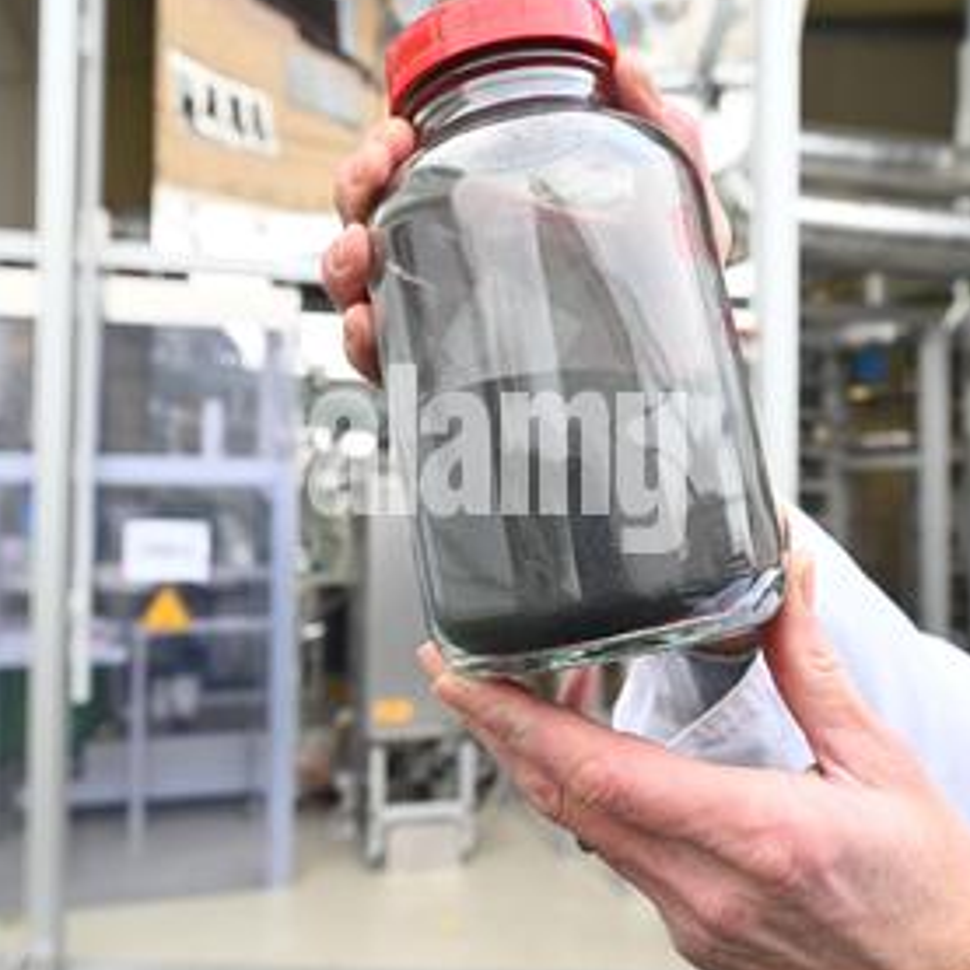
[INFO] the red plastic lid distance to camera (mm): 271
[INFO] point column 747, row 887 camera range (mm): 286
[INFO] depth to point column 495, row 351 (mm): 288
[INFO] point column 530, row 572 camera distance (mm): 271
